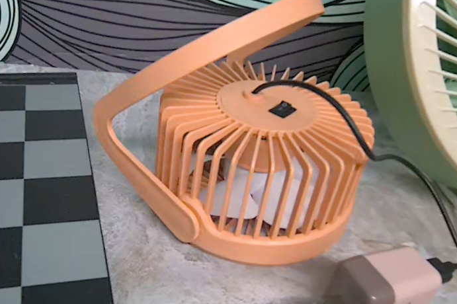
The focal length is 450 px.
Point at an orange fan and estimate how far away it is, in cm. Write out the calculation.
Location: (249, 188)
Endpoints: (197, 39), (289, 262)
Size in the image = sqrt((289 - 197)^2 + (262 - 39)^2) = 241 px
Actual size: about 12.0 cm
Depth = focal length * actual size / size in the image = 450 * 12.0 / 241 = 22.4 cm
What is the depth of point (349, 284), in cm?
20.0
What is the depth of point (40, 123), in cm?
27.5
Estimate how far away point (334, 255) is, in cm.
26.3
